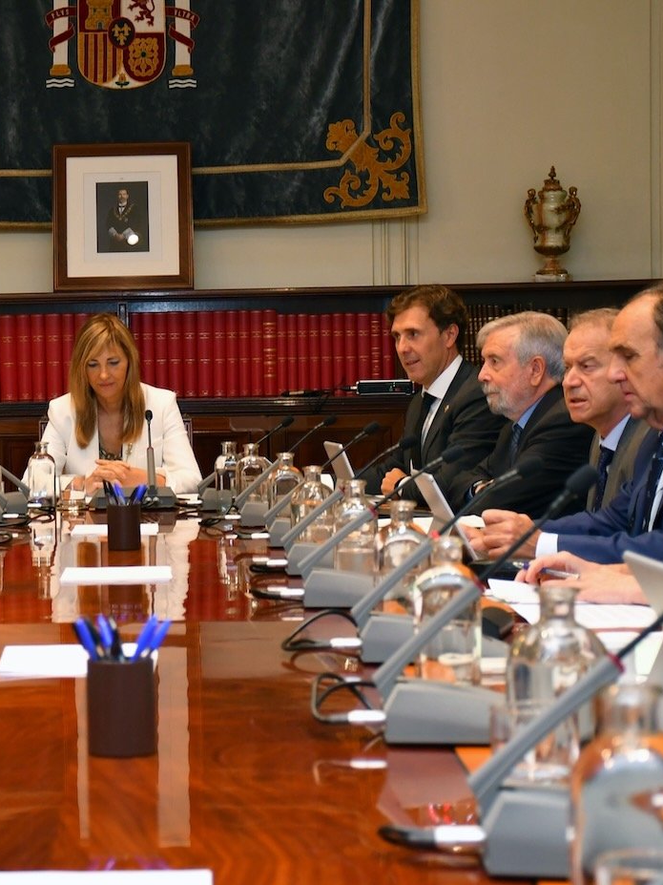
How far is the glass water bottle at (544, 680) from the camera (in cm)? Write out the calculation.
Endpoints: (567, 588), (537, 782)
True size ≈ 19.1 cm
Apparent size = √((567 - 537)² + (782 - 588)²) = 196 px
Focal length ≈ 1690 px
Depth = focal length · true size / apparent size = 1690 · 19.1 / 196 = 164.7 cm
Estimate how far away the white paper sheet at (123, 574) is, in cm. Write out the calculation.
Endpoints: (59, 577), (172, 574)
True size ≈ 22.7 cm
Apparent size = √((172 - 59)² + (577 - 574)²) = 113 px
Depth = focal length · true size / apparent size = 1690 · 22.7 / 113 = 339.5 cm
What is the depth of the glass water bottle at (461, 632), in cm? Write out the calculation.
Endpoints: (443, 536), (451, 682)
True size ≈ 17.8 cm
Apparent size = √((451 - 443)² + (682 - 536)²) = 146 px
Depth = focal length · true size / apparent size = 1690 · 17.8 / 146 = 206.0 cm
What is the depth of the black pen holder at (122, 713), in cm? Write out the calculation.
Endpoints: (122, 660), (122, 758)
True size ≈ 10.1 cm
Apparent size = 758 - 660 = 98 px
Depth = focal length · true size / apparent size = 1690 · 10.1 / 98 = 174.2 cm
